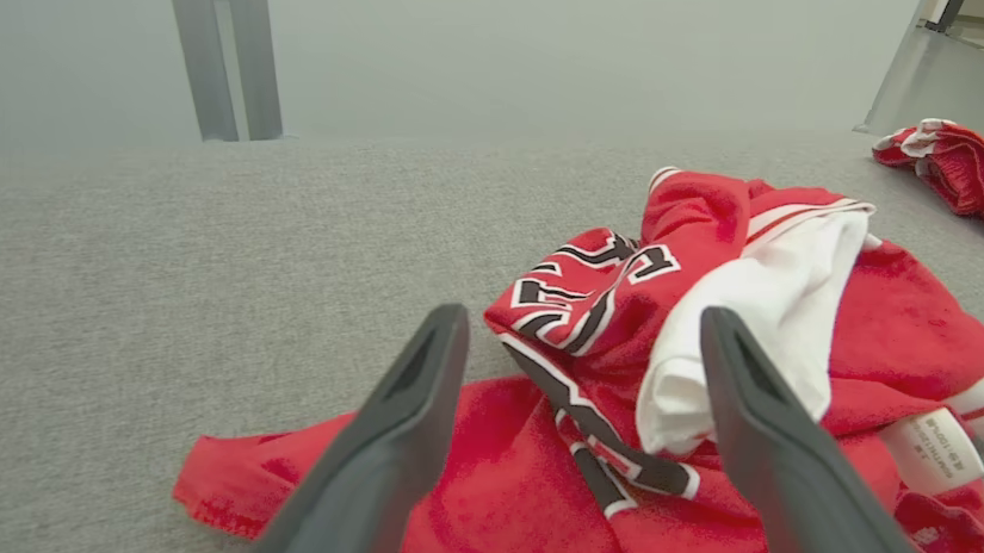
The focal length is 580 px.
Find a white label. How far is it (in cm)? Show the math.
Location: (929, 445)
Edges: (915, 416), (951, 489)
Apparent size = √((951 − 915)² + (489 − 416)²) = 81 px
True size ≈ 2.5 cm
Distance = focal length × true size ÷ apparent size = 580 × 2.5 ÷ 81 = 17.9 cm
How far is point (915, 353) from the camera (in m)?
0.21
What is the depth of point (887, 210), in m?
0.43
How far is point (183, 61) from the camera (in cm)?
55.8
